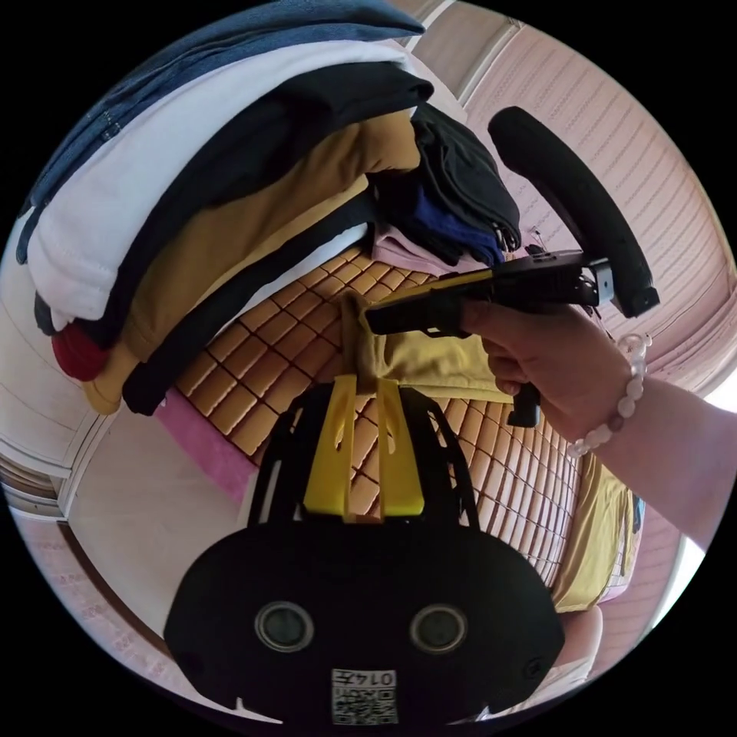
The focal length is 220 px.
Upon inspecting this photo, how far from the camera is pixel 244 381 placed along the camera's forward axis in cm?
19.3

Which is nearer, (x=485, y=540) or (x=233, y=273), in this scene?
(x=485, y=540)

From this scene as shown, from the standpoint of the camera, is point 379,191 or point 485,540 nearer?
point 485,540

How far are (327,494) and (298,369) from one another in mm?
171

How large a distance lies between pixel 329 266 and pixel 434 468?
11.98 inches

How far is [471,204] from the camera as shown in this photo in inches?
8.67

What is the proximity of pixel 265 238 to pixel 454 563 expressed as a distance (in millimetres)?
202

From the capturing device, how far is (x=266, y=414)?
7.45 inches

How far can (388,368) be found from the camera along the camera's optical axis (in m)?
0.246

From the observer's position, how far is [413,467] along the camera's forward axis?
74mm

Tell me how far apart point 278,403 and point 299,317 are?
104mm

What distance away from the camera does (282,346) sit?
0.220 m

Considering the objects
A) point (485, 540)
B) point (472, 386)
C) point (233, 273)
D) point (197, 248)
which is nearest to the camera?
point (485, 540)

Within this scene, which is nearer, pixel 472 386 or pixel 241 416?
pixel 241 416

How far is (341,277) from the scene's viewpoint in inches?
11.44

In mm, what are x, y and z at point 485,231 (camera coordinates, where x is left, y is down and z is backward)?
(-179, -226, -266)

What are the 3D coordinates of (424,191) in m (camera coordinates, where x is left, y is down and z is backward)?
(-0.066, -0.227, -0.204)

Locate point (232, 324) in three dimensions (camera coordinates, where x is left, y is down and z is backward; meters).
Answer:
(0.153, -0.057, -0.207)

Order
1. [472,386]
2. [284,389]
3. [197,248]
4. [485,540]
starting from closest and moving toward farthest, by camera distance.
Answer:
[485,540], [197,248], [284,389], [472,386]

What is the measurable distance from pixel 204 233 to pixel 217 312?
0.070 m

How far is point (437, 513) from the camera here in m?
0.059

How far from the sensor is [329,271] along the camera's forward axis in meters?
0.287

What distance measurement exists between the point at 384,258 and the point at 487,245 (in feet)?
0.576
